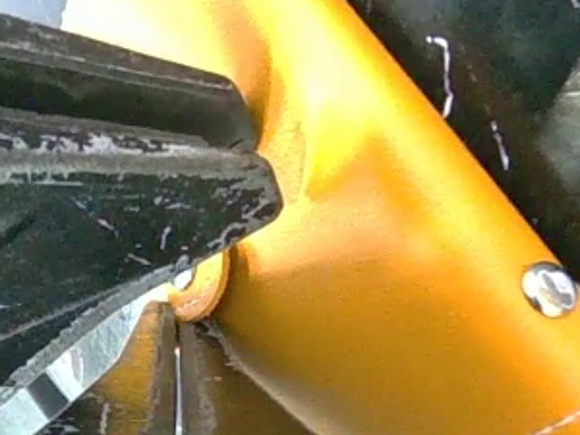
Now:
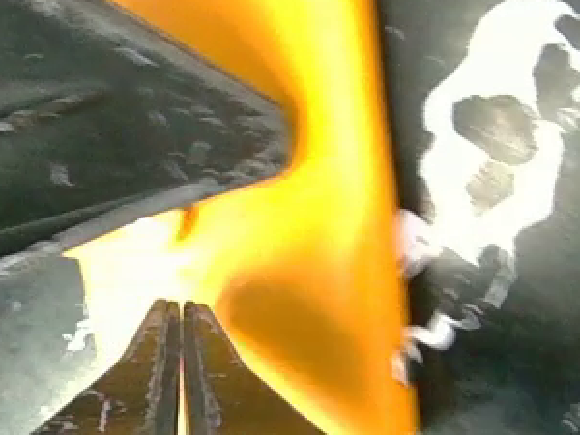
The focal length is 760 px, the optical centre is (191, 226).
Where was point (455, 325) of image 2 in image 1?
out of view
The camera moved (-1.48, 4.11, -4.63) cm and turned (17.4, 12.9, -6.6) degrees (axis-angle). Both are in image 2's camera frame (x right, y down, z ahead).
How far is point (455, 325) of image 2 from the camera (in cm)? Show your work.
Match in image 1: out of view, so can't triangulate
Depth by eye: about 13.6 cm
